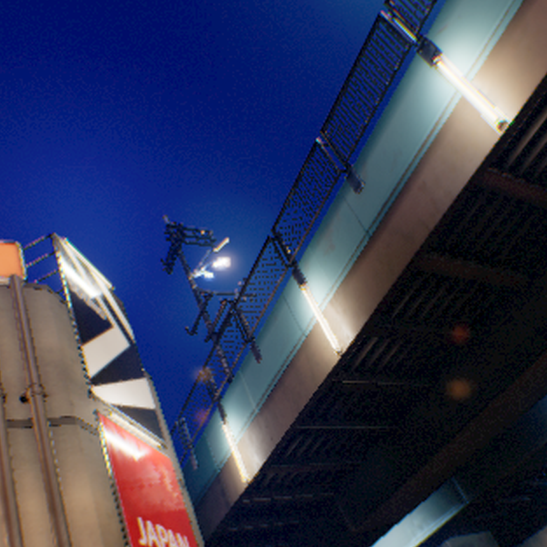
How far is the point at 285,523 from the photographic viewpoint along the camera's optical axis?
54.4 feet

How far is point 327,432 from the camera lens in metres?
13.3

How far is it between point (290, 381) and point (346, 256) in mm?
3298

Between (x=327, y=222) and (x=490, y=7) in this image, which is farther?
(x=327, y=222)

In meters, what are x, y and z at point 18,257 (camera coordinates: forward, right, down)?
(10.73, -4.57, -0.15)

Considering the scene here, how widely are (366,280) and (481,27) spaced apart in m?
4.40

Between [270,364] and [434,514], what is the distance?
1093 cm

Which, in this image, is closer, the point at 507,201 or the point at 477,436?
the point at 507,201

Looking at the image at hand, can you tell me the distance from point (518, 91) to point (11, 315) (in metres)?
8.70

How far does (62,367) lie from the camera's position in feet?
30.6

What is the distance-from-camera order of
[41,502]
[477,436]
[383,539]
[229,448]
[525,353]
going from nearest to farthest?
[41,502] < [525,353] < [477,436] < [229,448] < [383,539]

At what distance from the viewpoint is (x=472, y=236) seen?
1039 cm

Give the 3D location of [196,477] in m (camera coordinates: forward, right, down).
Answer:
(16.44, -2.33, 6.33)

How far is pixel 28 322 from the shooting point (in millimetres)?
9341

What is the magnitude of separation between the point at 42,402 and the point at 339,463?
9002 mm

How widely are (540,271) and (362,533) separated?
9641 millimetres

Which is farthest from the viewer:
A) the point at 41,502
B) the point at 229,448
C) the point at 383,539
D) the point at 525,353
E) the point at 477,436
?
the point at 383,539

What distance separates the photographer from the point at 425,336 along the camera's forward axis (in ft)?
38.3

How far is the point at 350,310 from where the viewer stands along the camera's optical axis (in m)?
11.1

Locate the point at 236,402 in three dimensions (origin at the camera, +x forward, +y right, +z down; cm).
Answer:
(1468, -95, 354)

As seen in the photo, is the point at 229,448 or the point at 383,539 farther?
the point at 383,539

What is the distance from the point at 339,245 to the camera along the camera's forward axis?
38.0 feet

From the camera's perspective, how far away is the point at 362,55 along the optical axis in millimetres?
11362
